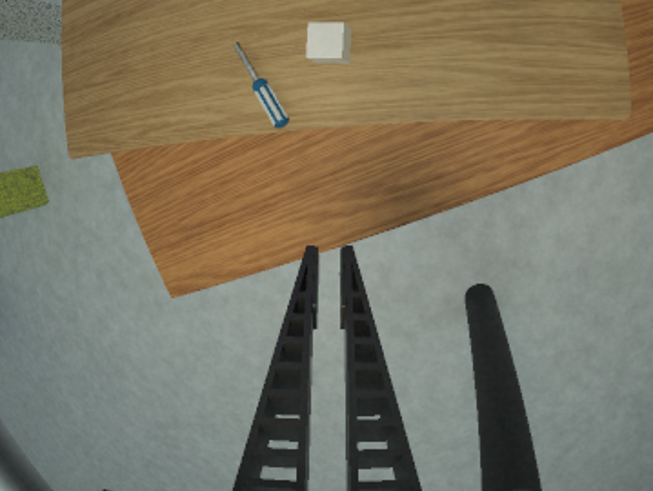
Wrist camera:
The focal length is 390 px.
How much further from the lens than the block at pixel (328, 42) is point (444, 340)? By about 854 millimetres.
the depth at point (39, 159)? I'd say 1411 millimetres.
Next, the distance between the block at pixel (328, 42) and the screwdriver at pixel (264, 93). They're about 79 millimetres apart.
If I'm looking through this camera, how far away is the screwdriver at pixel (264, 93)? It's 339 millimetres away.
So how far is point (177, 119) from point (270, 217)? Looks like 152 millimetres.
